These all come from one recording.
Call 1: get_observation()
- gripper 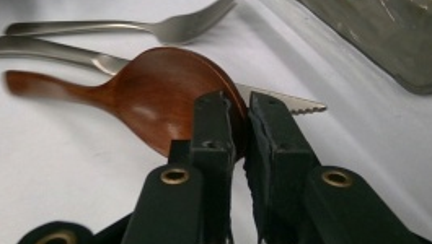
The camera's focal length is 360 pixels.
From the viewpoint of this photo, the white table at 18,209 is 17.1 cm away.
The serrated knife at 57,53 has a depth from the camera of 21.7 cm.
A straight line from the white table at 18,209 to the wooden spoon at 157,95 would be 9.5 cm long.
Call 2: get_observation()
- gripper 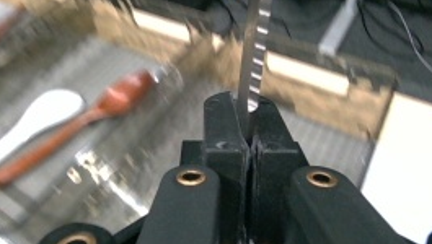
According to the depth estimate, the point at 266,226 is 8.1 cm from the camera.
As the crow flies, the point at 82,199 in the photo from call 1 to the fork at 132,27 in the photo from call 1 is 10.5 cm.
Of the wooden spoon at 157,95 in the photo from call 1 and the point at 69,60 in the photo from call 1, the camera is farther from the point at 69,60 in the photo from call 1.
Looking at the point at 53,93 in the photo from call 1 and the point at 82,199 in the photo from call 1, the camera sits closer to the point at 82,199 in the photo from call 1.
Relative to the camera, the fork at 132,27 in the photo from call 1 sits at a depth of 21.0 cm.
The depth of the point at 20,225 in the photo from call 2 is 22.2 cm.
